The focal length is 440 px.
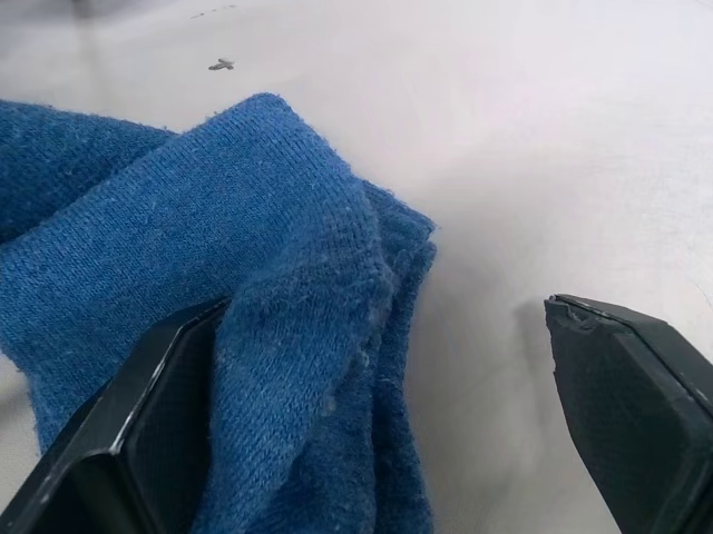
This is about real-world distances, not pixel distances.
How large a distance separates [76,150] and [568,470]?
12.4cm

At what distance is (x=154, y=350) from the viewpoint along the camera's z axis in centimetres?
7.0

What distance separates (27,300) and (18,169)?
3.1 cm

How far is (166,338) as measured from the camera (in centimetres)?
7.2

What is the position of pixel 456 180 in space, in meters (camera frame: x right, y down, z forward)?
(0.030, -0.024, 0.124)

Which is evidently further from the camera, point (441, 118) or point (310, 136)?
point (441, 118)

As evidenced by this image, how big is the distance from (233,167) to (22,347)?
0.054m

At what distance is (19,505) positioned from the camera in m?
0.053

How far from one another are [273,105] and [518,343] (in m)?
0.079

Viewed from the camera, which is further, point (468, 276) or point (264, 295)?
point (468, 276)

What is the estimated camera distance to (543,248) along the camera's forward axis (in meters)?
0.114

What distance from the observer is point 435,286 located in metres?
0.107

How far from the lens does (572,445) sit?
3.49 inches

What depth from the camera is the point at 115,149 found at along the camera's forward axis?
10.0 cm

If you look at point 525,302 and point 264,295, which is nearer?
point 264,295

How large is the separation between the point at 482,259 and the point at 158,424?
82 mm

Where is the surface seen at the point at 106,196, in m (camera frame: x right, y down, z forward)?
(-0.052, -0.015, 0.092)

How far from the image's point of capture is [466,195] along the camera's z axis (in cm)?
12.1

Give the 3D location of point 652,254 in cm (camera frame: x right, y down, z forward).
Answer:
(8.0, -0.3, 11.5)

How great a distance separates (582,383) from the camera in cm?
8.0
